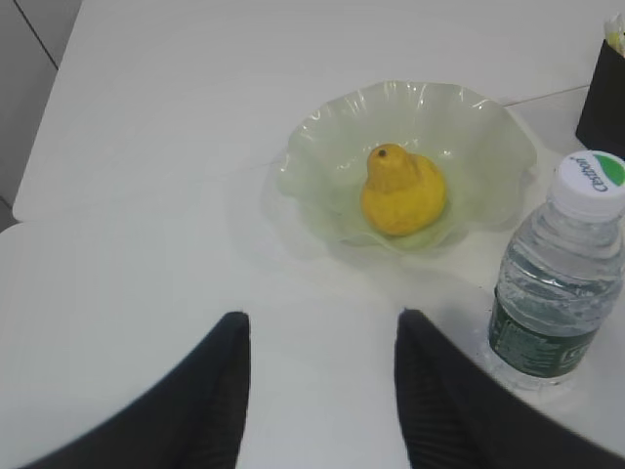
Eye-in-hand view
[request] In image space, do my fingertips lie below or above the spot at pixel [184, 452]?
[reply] The fingertips appear above the spot at pixel [184, 452] in the shot.
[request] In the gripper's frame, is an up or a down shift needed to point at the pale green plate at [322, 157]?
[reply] It's down.
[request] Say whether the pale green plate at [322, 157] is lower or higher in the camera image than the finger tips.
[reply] The pale green plate at [322, 157] is higher in the camera image.
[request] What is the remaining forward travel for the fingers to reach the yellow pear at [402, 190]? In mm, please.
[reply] Approximately 273 mm.
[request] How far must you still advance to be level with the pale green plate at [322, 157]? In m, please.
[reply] That'd be 0.371 m.
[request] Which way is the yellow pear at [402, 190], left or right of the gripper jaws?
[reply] Going by the photo, right.
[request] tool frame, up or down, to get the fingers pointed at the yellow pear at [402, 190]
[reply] Move the gripper down.
